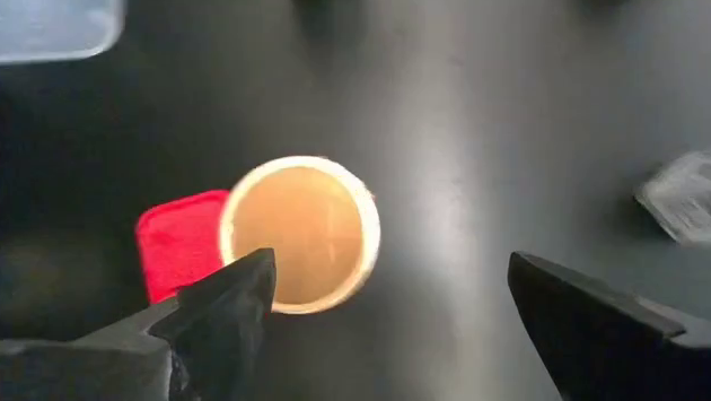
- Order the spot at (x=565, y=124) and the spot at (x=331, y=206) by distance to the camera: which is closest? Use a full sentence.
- For the spot at (x=565, y=124) versus the spot at (x=331, y=206), closer to the camera is the spot at (x=331, y=206).
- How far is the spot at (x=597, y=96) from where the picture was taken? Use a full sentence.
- The camera sees the spot at (x=597, y=96) at a depth of 254 millimetres.
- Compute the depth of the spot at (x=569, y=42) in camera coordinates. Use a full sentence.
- The scene depth at the spot at (x=569, y=42) is 260 millimetres.
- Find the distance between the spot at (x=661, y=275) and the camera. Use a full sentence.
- The image puts the spot at (x=661, y=275) at a depth of 236 millimetres.
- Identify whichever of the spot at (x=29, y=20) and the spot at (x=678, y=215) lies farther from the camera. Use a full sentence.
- Of the spot at (x=29, y=20) and the spot at (x=678, y=215), the one with the larger depth is the spot at (x=29, y=20).
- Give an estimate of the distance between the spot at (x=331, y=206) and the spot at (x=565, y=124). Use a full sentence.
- The distance of the spot at (x=331, y=206) from the spot at (x=565, y=124) is about 202 millimetres.
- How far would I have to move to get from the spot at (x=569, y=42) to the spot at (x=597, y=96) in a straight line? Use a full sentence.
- The estimated distance from the spot at (x=597, y=96) to the spot at (x=569, y=42) is 45 millimetres.
